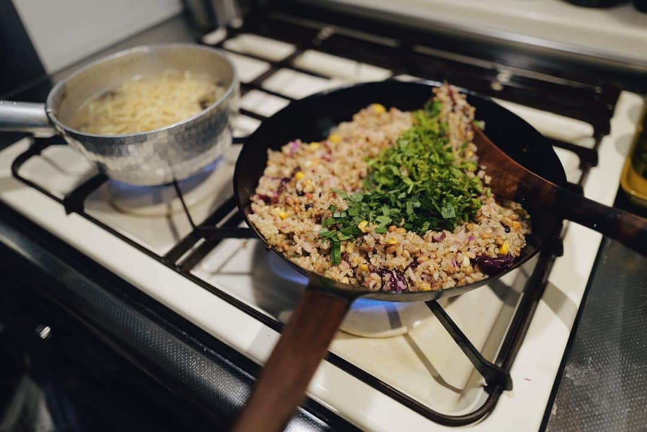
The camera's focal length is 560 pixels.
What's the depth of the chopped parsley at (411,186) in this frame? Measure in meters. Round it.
0.41 meters
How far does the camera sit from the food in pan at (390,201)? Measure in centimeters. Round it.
41 centimeters
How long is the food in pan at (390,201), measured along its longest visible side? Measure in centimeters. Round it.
20 centimeters
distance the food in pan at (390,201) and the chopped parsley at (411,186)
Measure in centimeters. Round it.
2 centimeters
